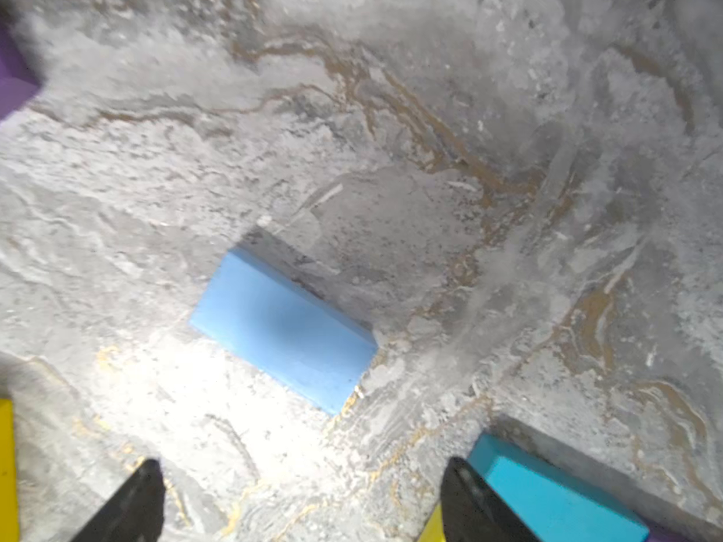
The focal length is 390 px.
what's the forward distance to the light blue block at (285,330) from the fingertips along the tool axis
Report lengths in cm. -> 5
